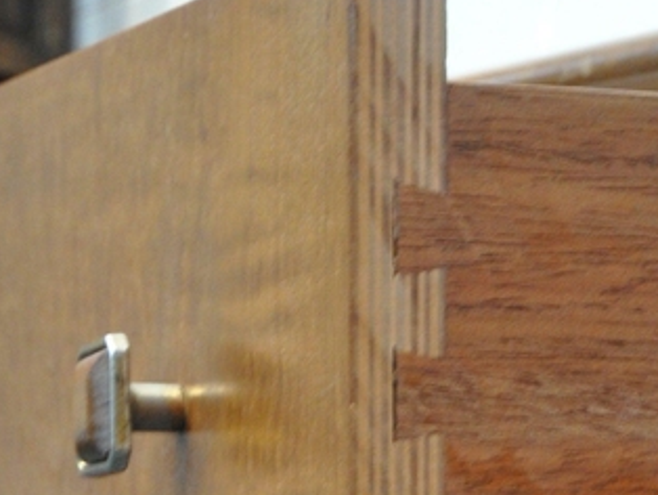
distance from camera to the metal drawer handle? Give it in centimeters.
48.0 centimeters
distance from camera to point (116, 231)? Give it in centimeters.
53.8 centimeters
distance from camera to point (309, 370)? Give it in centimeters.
43.5 centimeters
